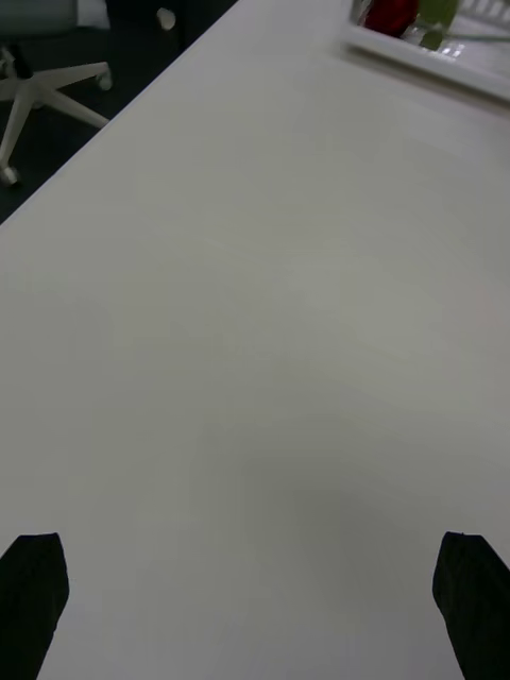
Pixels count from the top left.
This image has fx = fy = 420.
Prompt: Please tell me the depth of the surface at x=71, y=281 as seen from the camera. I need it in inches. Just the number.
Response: 16.5

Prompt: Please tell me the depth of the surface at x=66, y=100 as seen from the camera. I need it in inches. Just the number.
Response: 57.4

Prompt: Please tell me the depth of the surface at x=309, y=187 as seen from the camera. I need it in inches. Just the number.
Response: 20.5

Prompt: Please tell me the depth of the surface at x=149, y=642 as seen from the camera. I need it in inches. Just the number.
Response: 11.3

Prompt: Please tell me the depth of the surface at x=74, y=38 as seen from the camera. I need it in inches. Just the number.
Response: 73.3

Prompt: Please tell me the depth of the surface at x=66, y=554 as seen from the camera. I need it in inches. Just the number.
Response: 12.1

